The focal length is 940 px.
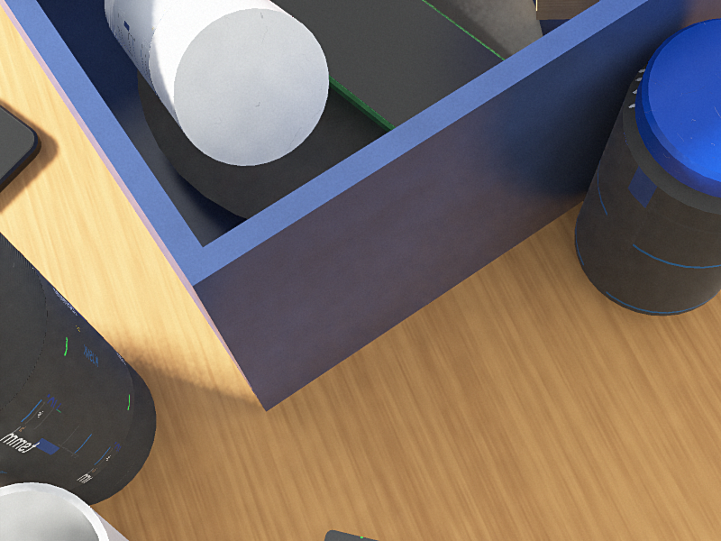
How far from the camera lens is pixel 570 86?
13.81 inches

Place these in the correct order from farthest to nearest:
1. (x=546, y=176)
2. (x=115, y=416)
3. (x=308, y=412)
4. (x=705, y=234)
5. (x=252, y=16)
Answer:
(x=308, y=412) → (x=546, y=176) → (x=115, y=416) → (x=705, y=234) → (x=252, y=16)

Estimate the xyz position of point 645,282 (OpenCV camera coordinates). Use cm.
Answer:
(12.9, 0.5, 42.6)

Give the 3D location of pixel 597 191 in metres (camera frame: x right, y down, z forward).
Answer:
(0.105, -0.035, 0.416)

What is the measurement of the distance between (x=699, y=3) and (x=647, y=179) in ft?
0.231

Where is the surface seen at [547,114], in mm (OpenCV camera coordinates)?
(71, -60, 360)

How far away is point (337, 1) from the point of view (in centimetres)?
49.9

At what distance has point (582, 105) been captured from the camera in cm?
37.5

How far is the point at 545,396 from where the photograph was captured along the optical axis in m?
0.451

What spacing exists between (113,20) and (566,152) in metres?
0.213

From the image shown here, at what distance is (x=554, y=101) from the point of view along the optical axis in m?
0.354

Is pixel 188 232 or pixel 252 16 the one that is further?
pixel 252 16

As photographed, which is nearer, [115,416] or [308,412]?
[115,416]

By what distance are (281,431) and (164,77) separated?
18.3cm

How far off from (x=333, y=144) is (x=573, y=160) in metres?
0.134

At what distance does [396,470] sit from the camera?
441 mm

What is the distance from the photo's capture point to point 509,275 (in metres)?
0.475

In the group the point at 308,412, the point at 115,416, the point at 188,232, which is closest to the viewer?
the point at 188,232

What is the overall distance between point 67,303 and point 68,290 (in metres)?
0.134

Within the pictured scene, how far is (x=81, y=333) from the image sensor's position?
35.5 centimetres

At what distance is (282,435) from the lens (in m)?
0.450

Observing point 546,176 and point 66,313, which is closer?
point 66,313

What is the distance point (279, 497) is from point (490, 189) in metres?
0.173
